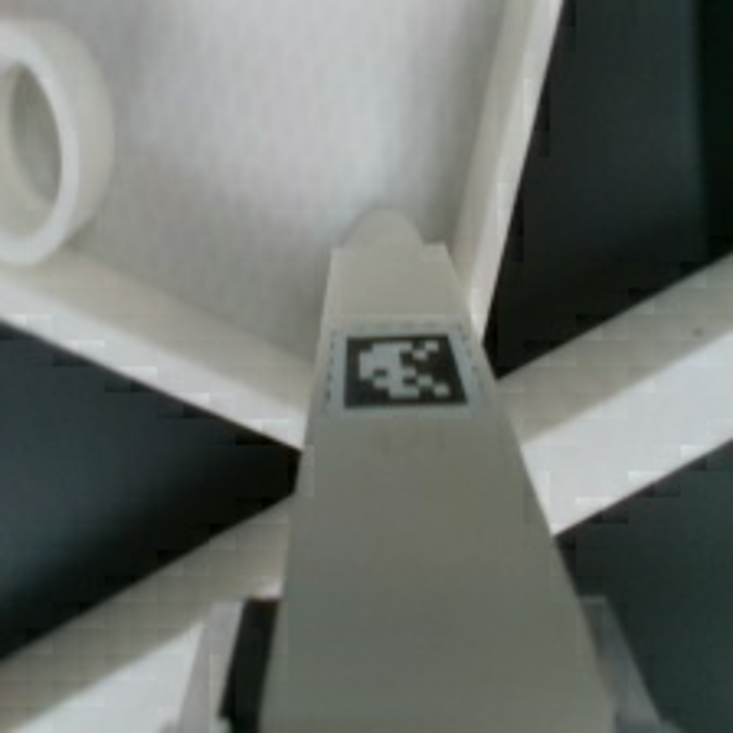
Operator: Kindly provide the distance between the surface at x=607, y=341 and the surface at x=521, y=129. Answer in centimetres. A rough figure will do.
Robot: 5 cm.
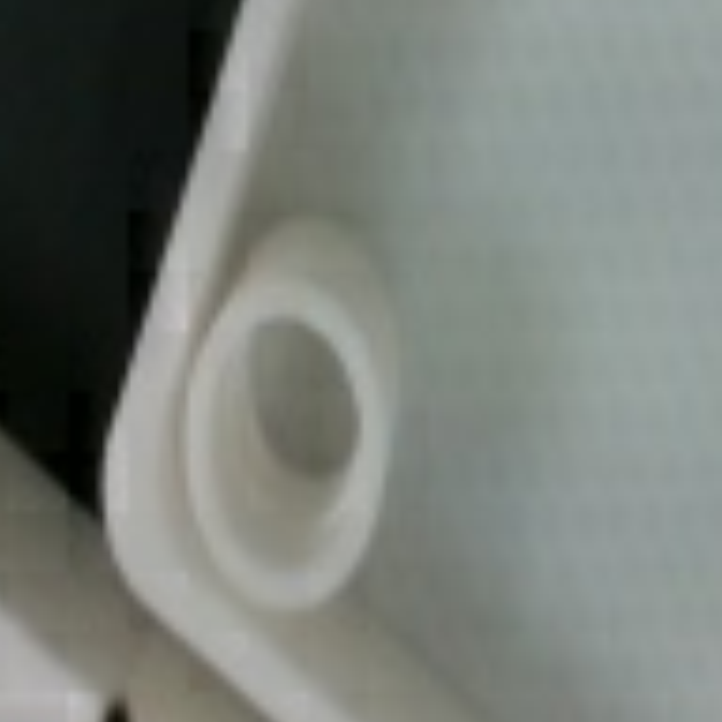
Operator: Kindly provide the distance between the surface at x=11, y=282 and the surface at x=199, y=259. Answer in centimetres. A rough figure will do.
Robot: 5 cm.
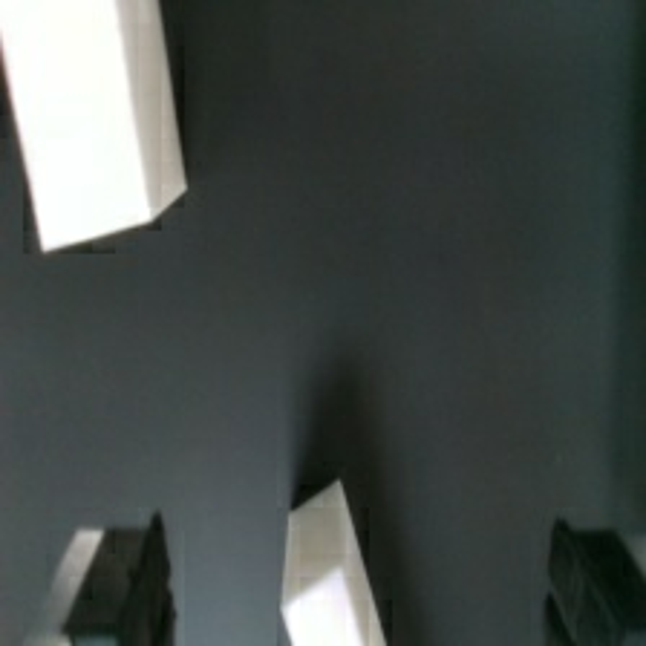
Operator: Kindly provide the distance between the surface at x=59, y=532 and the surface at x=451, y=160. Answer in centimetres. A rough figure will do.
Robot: 16 cm.
